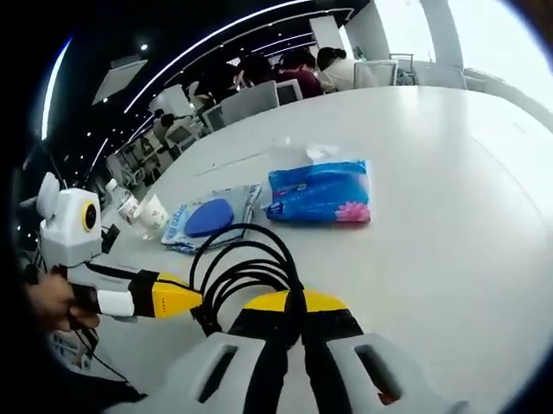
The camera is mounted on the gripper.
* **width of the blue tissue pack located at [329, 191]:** 0.07 m
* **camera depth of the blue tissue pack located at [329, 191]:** 0.21 m
